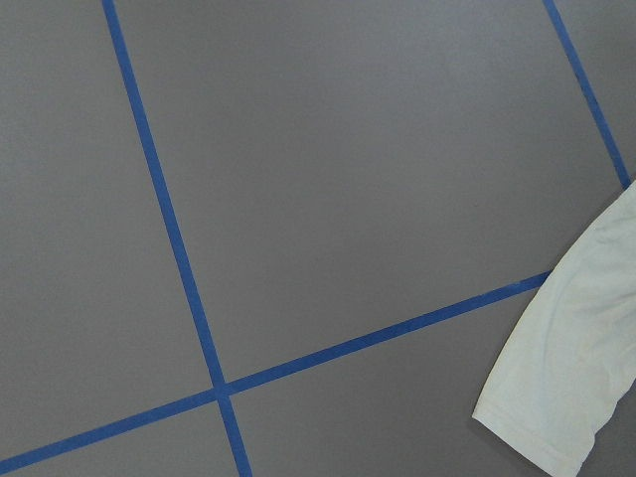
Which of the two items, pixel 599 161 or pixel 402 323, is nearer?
pixel 402 323

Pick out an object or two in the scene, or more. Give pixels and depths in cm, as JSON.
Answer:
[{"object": "cuff", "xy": [556, 397], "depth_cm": 38.2}]

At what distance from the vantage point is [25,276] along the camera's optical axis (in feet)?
1.233

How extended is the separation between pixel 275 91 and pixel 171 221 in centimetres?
14.7

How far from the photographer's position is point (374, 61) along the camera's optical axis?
424mm

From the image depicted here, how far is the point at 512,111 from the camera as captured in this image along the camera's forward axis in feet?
1.395

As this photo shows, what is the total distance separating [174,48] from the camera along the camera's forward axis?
1.357 ft

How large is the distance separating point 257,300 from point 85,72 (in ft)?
0.826

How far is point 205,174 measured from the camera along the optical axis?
1.306 feet

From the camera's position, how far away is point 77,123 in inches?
15.66

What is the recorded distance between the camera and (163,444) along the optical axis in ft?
1.193

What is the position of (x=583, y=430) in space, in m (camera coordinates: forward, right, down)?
(0.378, 0.218, 0.156)

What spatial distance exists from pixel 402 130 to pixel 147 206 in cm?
23.2

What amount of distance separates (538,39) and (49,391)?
1.736ft

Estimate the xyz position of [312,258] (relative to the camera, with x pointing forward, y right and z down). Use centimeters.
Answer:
(39.3, -0.5, 1.5)

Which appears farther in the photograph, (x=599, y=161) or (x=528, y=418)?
(x=599, y=161)

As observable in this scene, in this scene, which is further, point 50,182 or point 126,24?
point 126,24

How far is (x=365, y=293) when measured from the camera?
39.1cm
